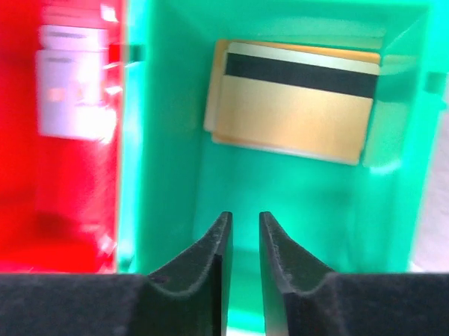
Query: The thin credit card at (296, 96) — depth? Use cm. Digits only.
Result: 18.5
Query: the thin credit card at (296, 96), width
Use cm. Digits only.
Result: 5.6
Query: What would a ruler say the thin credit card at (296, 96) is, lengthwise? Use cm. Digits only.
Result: 8.6
